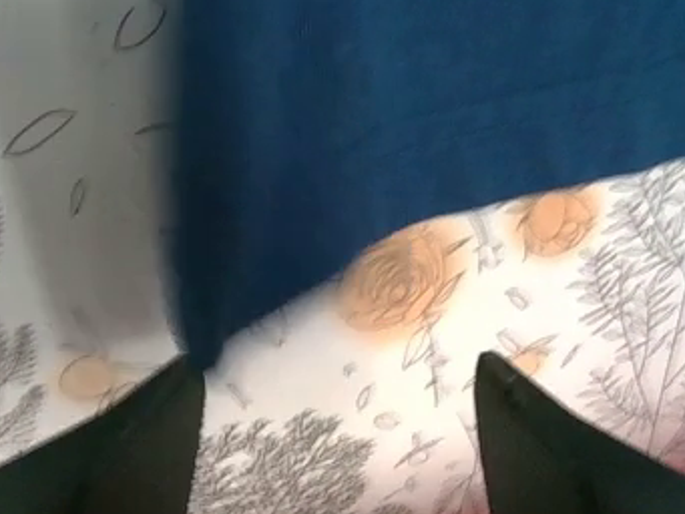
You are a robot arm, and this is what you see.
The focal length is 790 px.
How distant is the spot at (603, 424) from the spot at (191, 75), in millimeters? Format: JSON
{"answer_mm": 162}

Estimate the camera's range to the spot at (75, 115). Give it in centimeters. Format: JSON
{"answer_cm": 13.0}

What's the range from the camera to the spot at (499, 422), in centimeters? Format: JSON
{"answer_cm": 13.1}

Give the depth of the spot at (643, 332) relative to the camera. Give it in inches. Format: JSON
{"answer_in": 8.3}

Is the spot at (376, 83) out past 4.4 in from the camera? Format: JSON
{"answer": true}

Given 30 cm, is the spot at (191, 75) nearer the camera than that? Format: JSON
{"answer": true}

